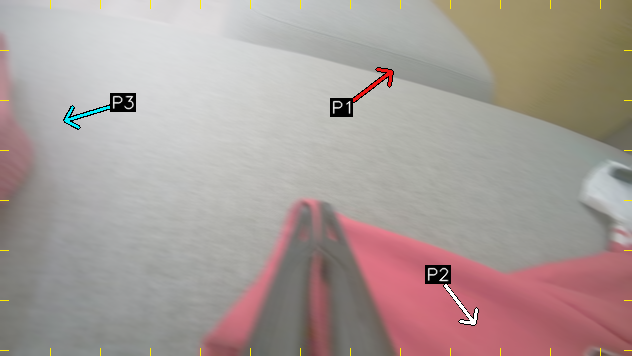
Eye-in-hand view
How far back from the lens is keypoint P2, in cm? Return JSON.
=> {"estimate_cm": 10.0}
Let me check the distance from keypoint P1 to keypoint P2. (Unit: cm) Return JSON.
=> {"estimate_cm": 42.4}
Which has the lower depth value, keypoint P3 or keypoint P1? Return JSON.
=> {"estimate": "keypoint P3"}
